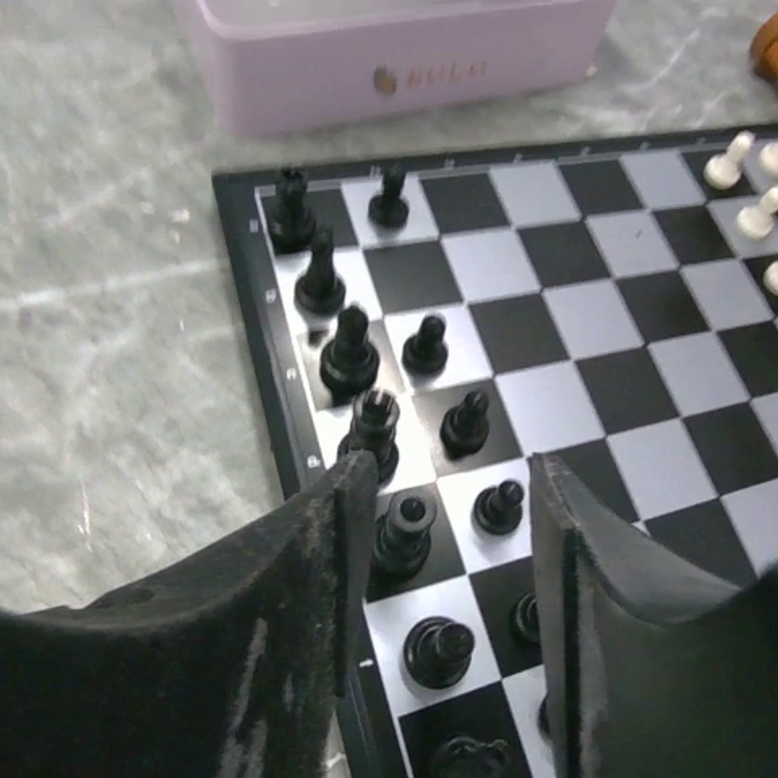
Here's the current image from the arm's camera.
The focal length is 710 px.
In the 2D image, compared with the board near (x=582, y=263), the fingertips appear lower.
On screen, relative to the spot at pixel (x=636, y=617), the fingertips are higher.
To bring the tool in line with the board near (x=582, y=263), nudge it right.
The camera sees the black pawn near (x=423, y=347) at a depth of 23.9cm.
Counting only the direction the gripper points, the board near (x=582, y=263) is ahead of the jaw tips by 13.9cm.
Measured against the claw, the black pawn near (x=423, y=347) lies left.
